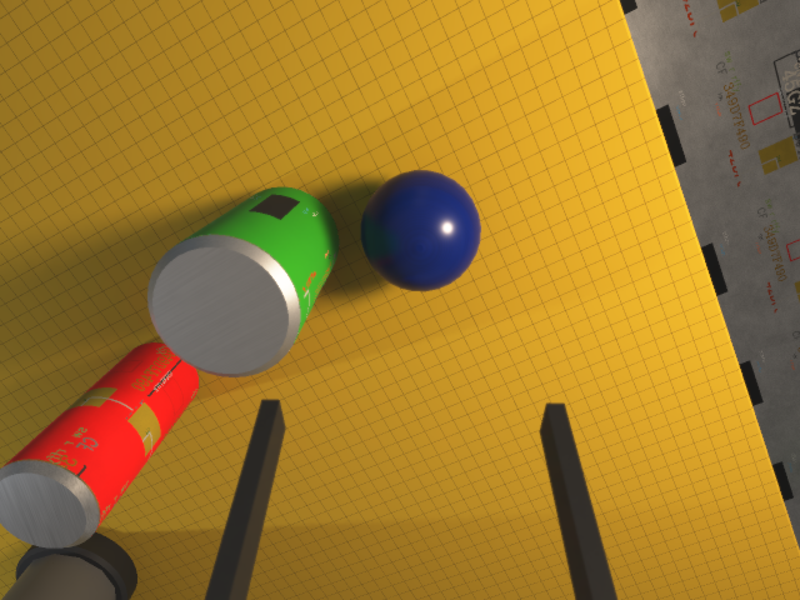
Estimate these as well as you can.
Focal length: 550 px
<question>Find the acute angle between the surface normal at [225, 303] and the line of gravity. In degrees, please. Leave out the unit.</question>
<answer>0</answer>
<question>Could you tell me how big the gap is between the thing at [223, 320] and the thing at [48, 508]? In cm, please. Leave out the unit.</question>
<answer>7.7</answer>
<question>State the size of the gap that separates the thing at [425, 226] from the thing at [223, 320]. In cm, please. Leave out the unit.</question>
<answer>1.8</answer>
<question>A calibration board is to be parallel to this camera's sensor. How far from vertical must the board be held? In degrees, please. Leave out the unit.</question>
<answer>68</answer>
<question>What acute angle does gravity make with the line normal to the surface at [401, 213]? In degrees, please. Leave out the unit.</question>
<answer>35</answer>
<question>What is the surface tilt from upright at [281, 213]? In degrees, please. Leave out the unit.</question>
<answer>0</answer>
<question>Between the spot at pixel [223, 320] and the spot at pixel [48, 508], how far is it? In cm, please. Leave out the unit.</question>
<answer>13.1</answer>
